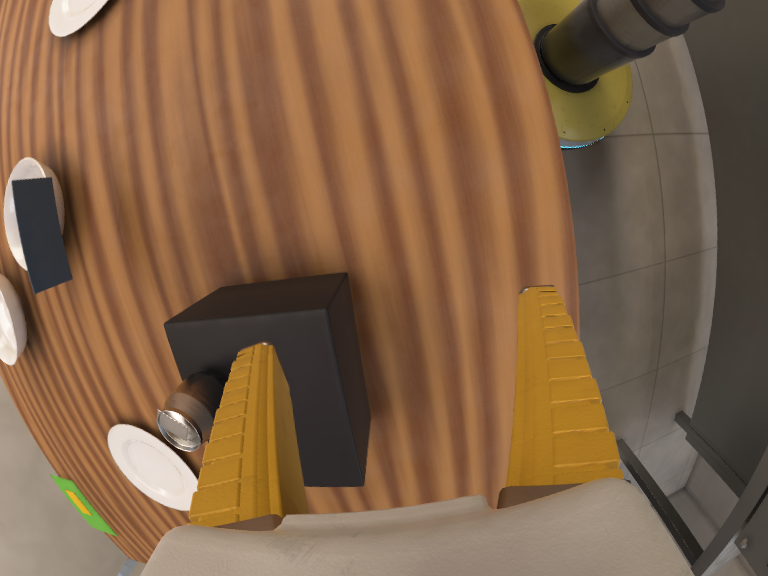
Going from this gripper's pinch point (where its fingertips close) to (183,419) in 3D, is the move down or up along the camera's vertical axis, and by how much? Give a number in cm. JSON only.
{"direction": "down", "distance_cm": 5.5}

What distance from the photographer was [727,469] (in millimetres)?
798

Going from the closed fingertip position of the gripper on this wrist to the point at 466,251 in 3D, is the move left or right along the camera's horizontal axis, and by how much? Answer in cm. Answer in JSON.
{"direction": "right", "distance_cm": 6.6}

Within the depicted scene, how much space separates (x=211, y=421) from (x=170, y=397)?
31 millimetres

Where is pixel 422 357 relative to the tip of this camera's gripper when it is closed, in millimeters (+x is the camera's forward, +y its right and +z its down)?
(159, 30, 41)

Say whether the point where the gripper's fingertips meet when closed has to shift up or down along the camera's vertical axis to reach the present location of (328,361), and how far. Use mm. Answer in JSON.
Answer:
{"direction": "down", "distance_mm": 22}

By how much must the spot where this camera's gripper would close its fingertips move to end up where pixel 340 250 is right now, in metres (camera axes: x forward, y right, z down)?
(0.132, -0.045, -0.059)

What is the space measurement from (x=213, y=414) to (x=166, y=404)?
0.032 m

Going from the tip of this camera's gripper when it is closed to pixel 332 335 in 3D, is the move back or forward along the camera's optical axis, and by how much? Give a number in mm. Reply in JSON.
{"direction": "forward", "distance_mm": 47}

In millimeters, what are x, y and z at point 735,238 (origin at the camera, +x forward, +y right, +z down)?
(778, 1301, -183)

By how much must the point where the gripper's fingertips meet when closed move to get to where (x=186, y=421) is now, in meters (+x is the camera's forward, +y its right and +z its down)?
(0.009, -0.128, 0.056)

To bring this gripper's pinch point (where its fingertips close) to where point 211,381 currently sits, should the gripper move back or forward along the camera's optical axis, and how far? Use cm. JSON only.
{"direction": "forward", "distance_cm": 4.1}

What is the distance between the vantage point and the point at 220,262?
11.98 inches

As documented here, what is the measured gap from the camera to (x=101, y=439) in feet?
1.288

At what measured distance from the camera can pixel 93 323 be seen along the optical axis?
0.331m

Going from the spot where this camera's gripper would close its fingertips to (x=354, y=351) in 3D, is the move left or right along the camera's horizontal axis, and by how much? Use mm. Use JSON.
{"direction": "left", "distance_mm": 32}

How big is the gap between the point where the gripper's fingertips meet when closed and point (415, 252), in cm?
14.4

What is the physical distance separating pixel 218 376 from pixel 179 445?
0.191ft

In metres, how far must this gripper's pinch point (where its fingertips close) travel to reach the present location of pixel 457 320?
0.160

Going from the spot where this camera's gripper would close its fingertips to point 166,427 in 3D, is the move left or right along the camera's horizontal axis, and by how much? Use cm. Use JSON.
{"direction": "left", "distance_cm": 14.7}
